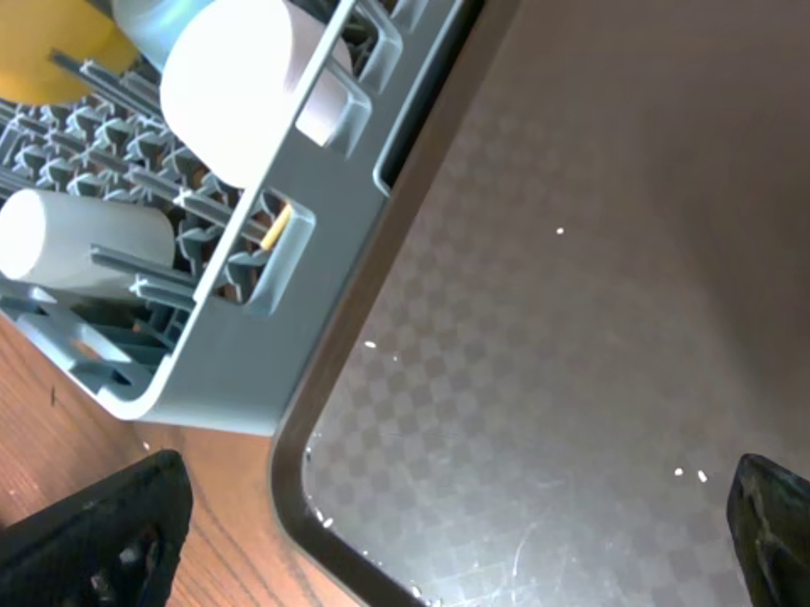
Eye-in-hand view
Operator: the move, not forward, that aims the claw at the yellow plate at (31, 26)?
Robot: left by 28.5cm; up by 8.8cm
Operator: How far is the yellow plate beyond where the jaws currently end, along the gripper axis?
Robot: approx. 33.4cm
